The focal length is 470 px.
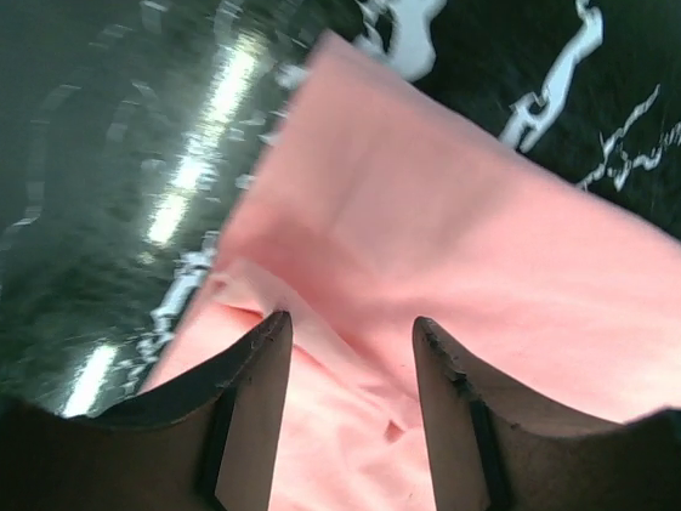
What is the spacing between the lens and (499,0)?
0.145 m

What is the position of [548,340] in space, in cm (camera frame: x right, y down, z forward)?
(8.4, 3.4, 18.7)

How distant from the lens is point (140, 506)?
0.185ft

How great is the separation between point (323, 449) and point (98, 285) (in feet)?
0.367

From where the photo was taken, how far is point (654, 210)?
0.169 metres

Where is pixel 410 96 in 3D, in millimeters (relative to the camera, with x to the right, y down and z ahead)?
(23, -51, 153)

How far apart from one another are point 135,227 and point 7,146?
4.8cm

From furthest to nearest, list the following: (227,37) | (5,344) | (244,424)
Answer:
(5,344)
(227,37)
(244,424)

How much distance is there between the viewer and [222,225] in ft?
0.572

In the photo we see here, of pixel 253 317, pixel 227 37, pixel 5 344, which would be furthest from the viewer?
pixel 5 344

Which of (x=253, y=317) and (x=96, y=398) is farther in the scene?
(x=96, y=398)

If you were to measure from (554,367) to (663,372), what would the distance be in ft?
0.162

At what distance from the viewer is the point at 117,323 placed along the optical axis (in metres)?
0.191

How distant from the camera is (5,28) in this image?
0.497 ft

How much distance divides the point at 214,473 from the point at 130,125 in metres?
0.127

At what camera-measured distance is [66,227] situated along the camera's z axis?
0.578ft

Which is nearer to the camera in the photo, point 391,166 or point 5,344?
point 391,166

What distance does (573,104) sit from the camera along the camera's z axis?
15.6 cm

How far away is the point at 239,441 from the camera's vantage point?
0.090 meters

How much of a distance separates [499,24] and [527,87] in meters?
0.022

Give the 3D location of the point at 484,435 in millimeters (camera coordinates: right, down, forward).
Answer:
(22, 27, 70)

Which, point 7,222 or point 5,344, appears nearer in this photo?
point 7,222
